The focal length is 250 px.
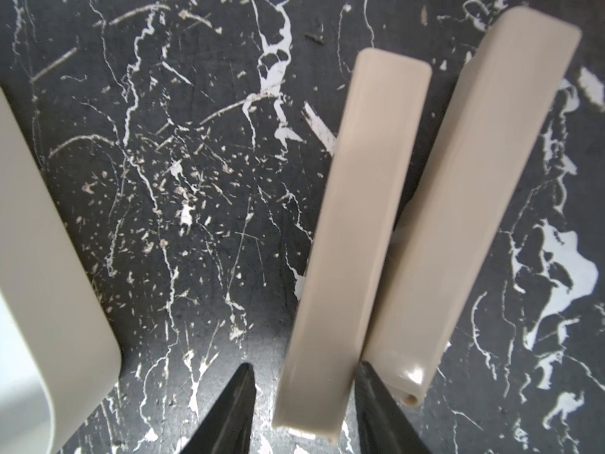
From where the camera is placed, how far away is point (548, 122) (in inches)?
4.70

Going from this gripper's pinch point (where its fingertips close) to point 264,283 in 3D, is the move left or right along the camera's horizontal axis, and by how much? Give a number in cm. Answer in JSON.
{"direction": "left", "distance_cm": 2.2}

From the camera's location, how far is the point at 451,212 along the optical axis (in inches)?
3.53

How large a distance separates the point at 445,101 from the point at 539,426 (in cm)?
15.4

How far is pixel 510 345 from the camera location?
0.120 meters

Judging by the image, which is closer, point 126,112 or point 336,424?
point 336,424

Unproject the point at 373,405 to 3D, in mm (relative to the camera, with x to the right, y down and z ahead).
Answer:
(22, 51, 76)

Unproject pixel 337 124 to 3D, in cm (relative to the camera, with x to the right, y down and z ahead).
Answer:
(1.7, -4.7, 12.5)

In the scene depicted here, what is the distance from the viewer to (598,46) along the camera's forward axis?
0.118 metres

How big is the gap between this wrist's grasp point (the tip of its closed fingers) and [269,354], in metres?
0.038

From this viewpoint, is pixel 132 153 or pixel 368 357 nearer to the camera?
pixel 368 357

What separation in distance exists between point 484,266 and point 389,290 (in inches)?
2.37

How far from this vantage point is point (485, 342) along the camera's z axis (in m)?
0.121

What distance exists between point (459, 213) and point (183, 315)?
0.131m

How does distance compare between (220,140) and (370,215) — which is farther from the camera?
(220,140)

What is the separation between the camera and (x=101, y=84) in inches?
5.16

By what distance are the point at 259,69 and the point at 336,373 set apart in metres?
0.131

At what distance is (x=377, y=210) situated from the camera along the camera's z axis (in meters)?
0.090

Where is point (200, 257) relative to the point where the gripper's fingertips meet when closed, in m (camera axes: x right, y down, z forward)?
(-0.054, -0.037, 0.034)

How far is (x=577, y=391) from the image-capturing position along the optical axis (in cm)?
11.9

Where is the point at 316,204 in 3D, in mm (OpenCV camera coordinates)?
(7, -10, 125)

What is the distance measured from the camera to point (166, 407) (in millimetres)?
129

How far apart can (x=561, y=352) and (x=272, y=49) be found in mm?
197

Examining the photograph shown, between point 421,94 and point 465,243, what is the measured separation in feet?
0.169

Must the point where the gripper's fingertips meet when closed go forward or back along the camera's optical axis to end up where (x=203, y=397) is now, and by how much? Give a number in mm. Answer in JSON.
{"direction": "forward", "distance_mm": 34}
